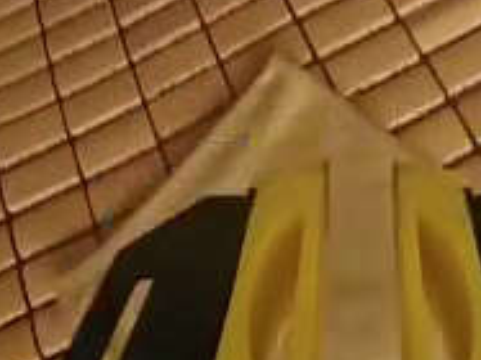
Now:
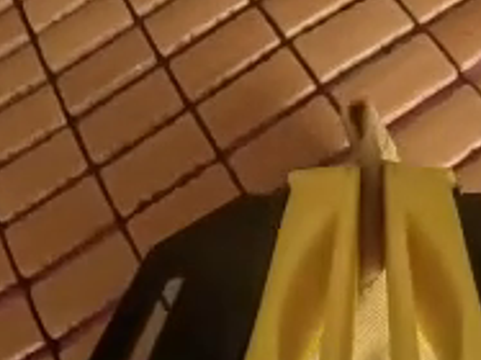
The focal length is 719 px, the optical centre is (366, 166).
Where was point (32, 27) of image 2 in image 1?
out of view
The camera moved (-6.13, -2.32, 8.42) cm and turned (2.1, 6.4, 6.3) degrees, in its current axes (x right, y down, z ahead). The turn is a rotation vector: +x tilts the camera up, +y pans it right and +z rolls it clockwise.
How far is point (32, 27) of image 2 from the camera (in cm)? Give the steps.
Match in image 1: out of view, so can't triangulate
Depth by eye: about 27.0 cm
